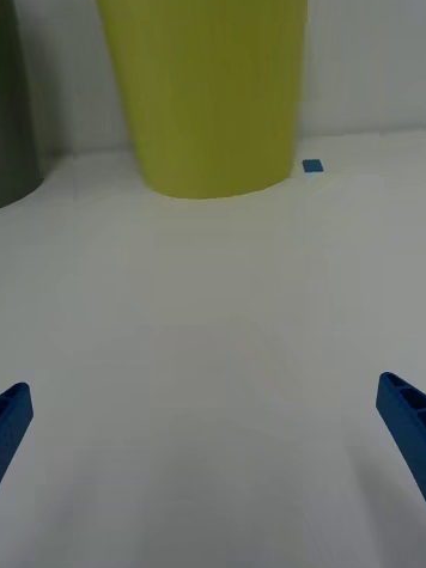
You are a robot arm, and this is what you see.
> Is the light green bin at [208, 40] less than 20 in away from where the picture was taken? (yes/no)
yes
> Which would the camera see as farther away: point [62, 219] or point [336, 111]?
point [336, 111]
> How far off is point [280, 523] from whoever took this picture?
approximately 7 in
> Note to self: check how much farther point [98, 85] is from the camera than point [254, 554].
approximately 15 in
